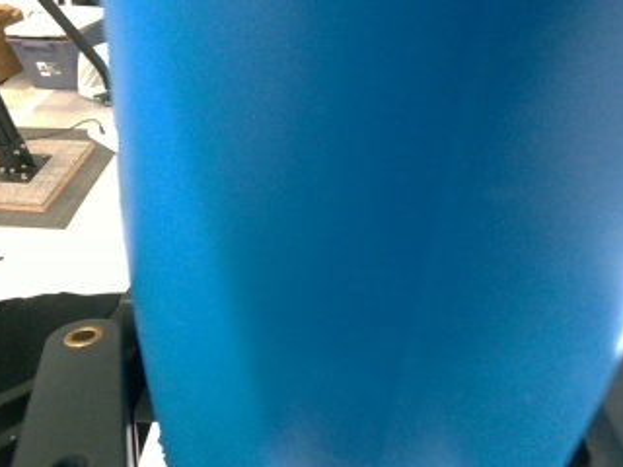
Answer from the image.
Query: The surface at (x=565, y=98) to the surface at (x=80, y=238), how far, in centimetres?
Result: approx 139.3 centimetres
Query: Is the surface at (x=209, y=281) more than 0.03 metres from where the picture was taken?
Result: yes
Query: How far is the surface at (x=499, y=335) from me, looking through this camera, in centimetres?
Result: The depth is 5.1 centimetres.
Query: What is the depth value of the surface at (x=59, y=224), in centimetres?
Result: 126.4 centimetres or so.
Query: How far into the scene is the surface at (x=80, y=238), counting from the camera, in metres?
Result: It's about 1.230 metres away.
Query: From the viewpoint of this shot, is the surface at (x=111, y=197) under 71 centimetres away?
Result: no
